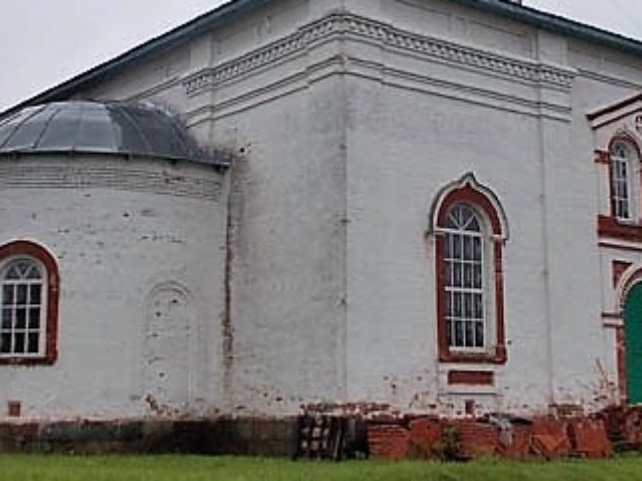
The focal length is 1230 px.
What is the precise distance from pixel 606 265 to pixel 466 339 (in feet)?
11.3

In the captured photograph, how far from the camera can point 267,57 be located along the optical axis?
59.7 ft

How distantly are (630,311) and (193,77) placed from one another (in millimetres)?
8090

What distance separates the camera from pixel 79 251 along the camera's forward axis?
17.7 meters

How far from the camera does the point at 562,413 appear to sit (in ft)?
61.1

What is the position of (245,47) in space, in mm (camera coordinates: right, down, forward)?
(-1159, -2984, 18814)

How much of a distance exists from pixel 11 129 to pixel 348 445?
23.5 feet

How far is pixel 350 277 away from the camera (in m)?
16.5

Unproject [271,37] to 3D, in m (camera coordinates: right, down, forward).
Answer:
(-0.74, -3.05, 18.27)

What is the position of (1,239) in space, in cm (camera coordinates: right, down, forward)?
(-457, -3, 1777)

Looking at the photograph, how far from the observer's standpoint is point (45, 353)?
1737 cm

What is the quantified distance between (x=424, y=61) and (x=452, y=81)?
590mm

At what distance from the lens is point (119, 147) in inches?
719

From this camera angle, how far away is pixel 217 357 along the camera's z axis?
59.9 ft

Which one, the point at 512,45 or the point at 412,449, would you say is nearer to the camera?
the point at 412,449

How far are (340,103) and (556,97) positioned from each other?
4.46 m

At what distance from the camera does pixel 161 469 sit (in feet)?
44.7

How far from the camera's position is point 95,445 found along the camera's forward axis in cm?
1729

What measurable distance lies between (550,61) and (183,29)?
595cm
